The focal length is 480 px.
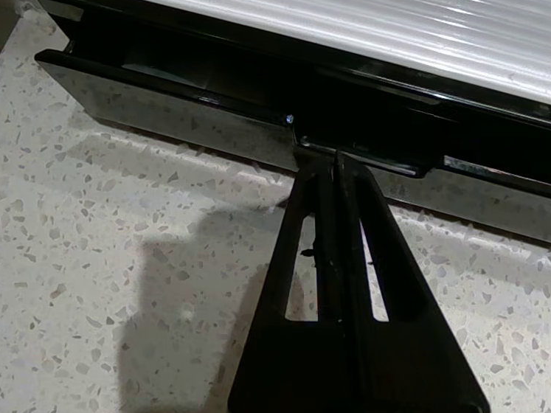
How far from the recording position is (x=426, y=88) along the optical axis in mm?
133

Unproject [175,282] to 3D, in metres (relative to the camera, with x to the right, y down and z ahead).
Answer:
(-0.038, 0.029, 0.190)

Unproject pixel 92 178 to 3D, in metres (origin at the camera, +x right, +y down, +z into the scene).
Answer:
(-0.075, -0.012, 0.203)

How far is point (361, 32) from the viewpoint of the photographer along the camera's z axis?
13.9 centimetres

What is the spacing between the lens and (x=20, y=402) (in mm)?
181

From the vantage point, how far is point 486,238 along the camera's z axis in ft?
0.622

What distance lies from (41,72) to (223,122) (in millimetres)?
110

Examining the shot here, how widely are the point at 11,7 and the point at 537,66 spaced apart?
22.4 centimetres

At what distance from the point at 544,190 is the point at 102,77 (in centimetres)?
13.9

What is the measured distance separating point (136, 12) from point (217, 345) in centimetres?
11.8

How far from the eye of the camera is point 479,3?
0.140m

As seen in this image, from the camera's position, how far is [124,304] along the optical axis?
0.619ft

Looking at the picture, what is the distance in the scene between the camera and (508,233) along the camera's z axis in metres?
0.190

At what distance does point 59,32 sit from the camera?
22.2 centimetres

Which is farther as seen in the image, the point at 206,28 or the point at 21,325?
the point at 21,325

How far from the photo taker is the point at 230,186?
19.9 centimetres

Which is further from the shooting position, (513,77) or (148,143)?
(148,143)

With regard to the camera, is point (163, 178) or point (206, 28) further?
point (163, 178)

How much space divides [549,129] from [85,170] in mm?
171

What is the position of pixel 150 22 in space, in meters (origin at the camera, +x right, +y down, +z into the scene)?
(-0.037, -0.054, 0.143)

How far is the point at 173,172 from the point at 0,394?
10.4 centimetres
